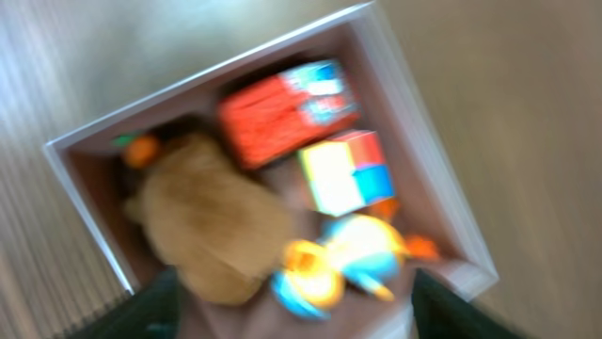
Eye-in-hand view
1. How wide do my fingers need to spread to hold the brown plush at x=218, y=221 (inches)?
Roughly 2.6 in.
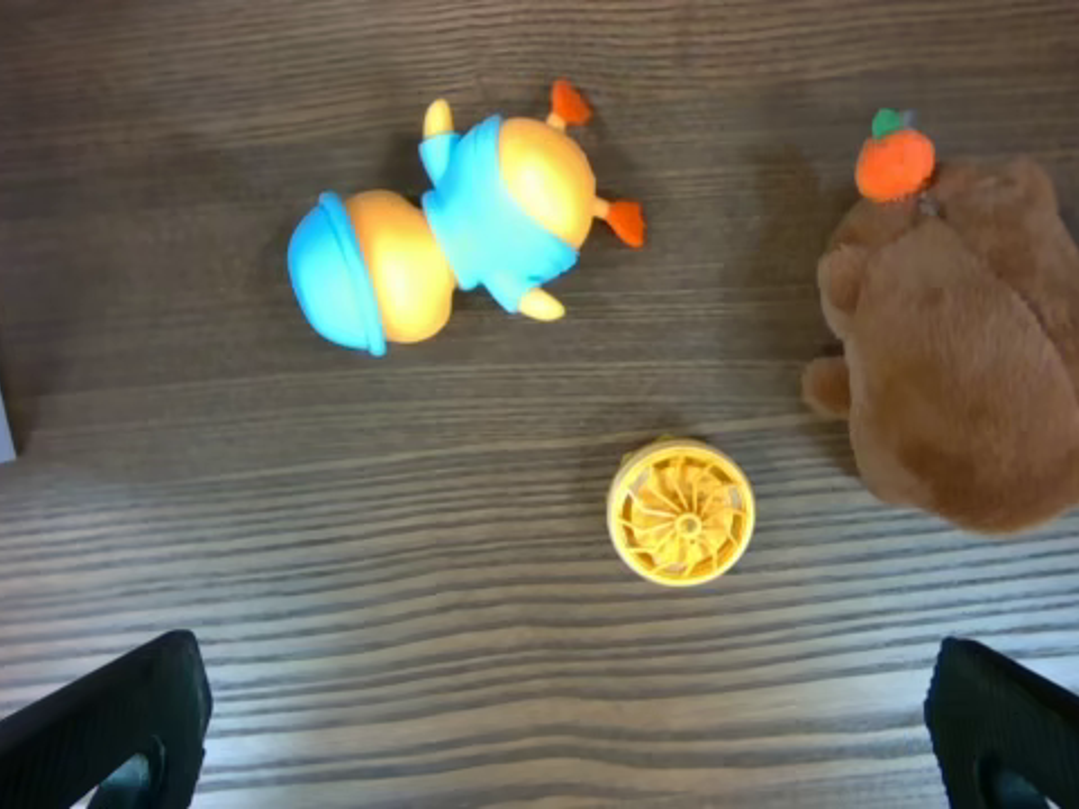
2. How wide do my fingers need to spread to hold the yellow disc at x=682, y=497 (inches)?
Roughly 2.0 in.
